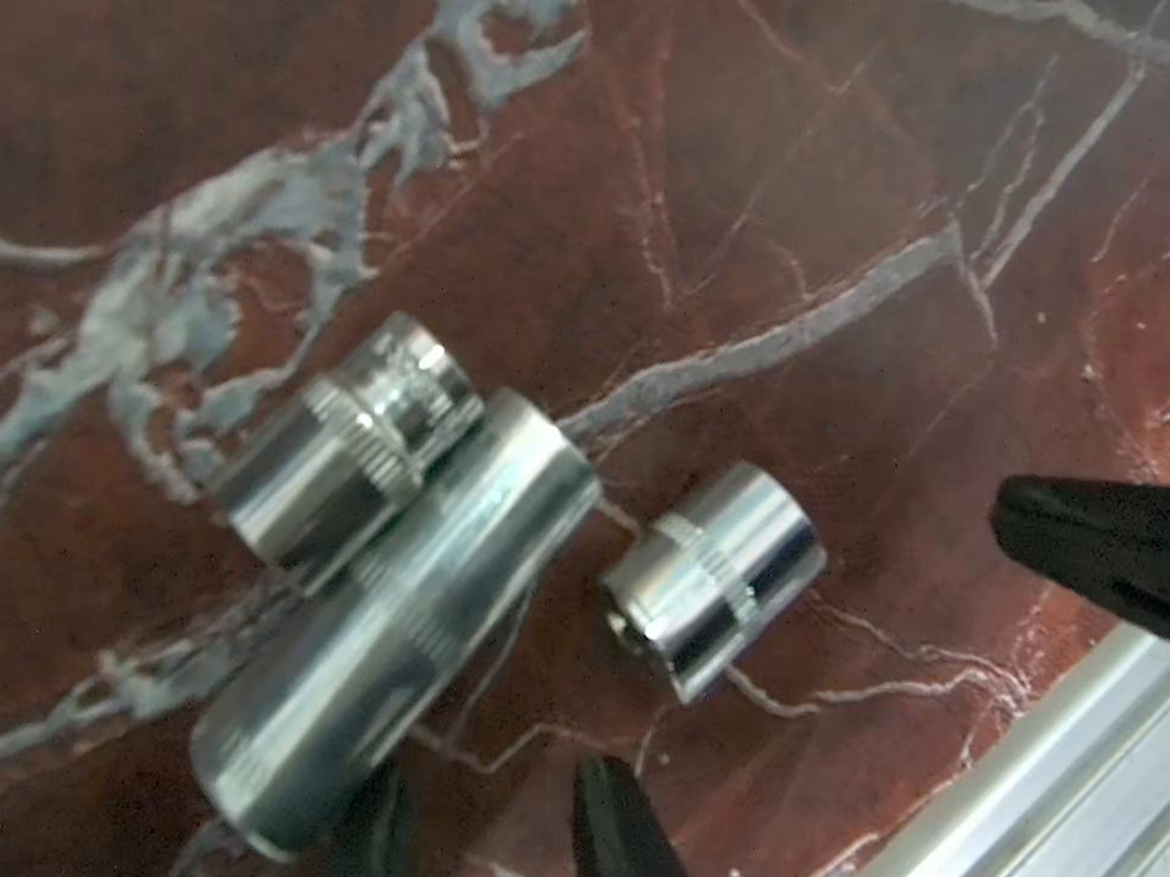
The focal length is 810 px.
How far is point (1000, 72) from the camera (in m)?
0.129
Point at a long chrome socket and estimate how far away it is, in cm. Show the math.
Position in the image: (316, 710)
Edges: (343, 579), (451, 679)
Size in the image = √((451 - 343)² + (679 - 579)²) = 147 px
Real size ≈ 1.5 cm
Depth = focal length · real size / size in the image = 810 · 1.5 / 147 = 8.3 cm
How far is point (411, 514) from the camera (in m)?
0.084
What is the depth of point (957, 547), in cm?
13.8
